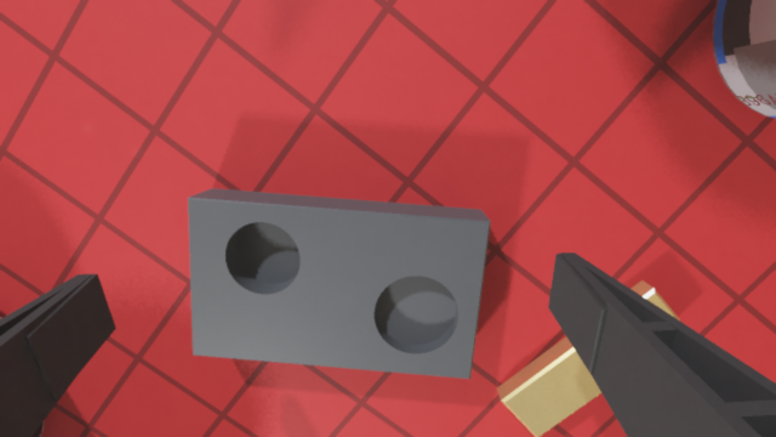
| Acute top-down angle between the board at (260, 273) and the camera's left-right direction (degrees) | 4 |
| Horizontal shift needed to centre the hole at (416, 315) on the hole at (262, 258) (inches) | 2 |
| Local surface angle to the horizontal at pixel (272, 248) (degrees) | 0 |
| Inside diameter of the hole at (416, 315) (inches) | 1 |
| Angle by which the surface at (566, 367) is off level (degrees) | 0 |
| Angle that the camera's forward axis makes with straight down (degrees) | 13 |
